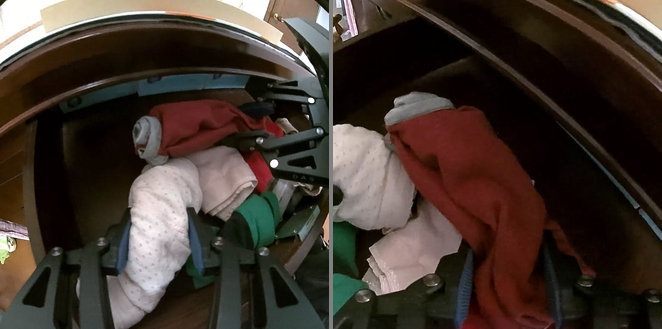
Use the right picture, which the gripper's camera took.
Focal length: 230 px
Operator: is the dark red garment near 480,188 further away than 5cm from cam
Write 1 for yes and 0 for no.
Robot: 1
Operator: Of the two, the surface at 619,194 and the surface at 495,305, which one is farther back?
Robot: The surface at 619,194.
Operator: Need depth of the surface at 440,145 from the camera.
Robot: 11cm.
